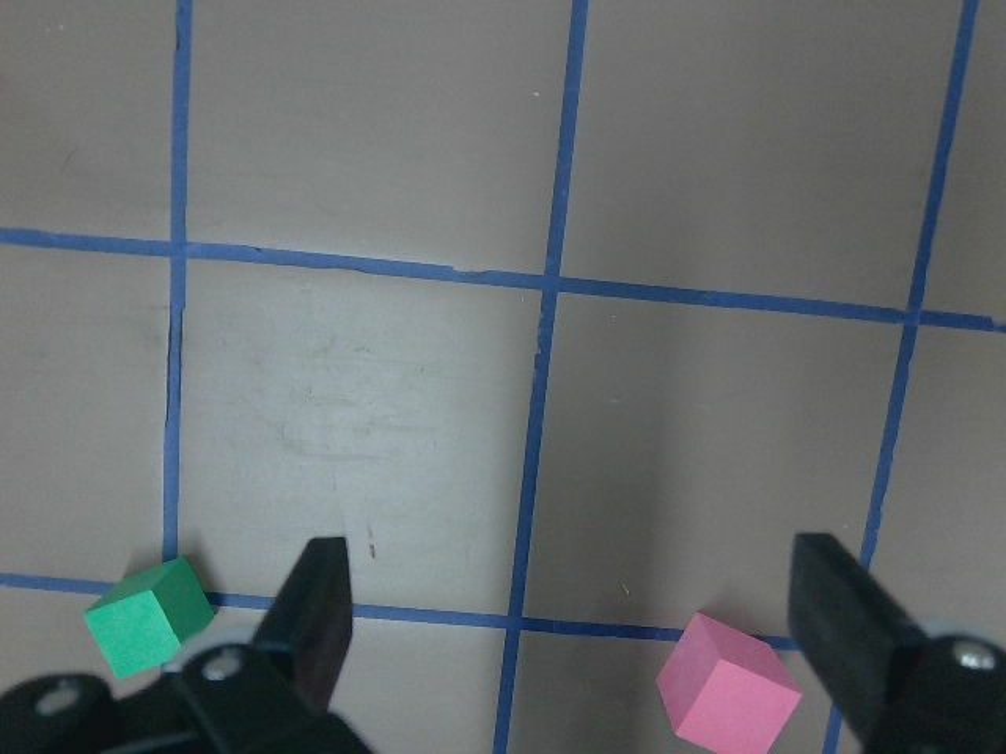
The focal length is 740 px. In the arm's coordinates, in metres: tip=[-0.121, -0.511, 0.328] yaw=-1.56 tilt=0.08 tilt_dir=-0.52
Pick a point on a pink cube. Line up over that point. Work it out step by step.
Pink cube: at (728, 691)
Going straight down, the gripper lands at: (525, 364)
Gap right in the picture ≈ 0.124 m
Gap up in the picture ≈ -0.203 m
Picture right, in the arm's axes = (cos(yaw), sin(yaw)) = (cos(-1.56), sin(-1.56)) = (0.011, -1.000)
Picture up, in the arm's axes = (-sin(yaw), cos(yaw)) = (1.000, 0.011)
Move = gap right × picture right + gap up × picture up = 0.124 × (0.011, -1.000) + (-0.203) × (1.000, 0.011) = (-0.202, -0.126) m
New position = tip + move = (-0.121, -0.511) + (-0.202, -0.126) = (-0.323, -0.637) m
Length of the move = √((-0.202)² + (-0.126)²) = 0.238 m
Already lined up (within 0.02 m)? 0.238 ≥ 0.02, so no
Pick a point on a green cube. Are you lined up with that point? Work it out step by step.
Green cube: at (154, 608)
Going straight down, the gripper lands at: (525, 364)
Gap right in the picture ≈ -0.232 m
Gap up in the picture ≈ -0.142 m
Picture right, in the arm's axes = (cos(yaw), sin(yaw)) = (cos(-1.56), sin(-1.56)) = (0.011, -1.000)
Picture up, in the arm's axes = (-sin(yaw), cos(yaw)) = (1.000, 0.011)
Move = gap right × picture right + gap up × picture up = -0.232 × (0.011, -1.000) + (-0.142) × (1.000, 0.011) = (-0.145, 0.230) m
New position = tip + move = (-0.121, -0.511) + (-0.145, 0.230) = (-0.266, -0.281) m
Length of the move = √((-0.145)² + 0.230²) = 0.272 m
Lined up (within 0.02 m)? 0.272 ≥ 0.02, so no
